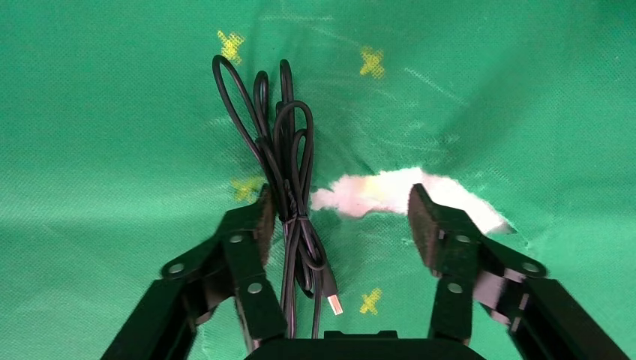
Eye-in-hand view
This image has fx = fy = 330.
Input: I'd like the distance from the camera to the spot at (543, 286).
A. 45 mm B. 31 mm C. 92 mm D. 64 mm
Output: C
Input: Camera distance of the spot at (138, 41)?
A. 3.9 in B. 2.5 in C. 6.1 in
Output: C
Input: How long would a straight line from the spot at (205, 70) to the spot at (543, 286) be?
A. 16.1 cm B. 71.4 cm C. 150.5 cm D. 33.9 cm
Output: A
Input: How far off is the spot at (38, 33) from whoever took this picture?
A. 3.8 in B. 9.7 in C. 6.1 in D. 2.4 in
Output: C
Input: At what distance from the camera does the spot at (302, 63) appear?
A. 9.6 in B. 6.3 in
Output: B
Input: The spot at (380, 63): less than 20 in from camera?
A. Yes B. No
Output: A
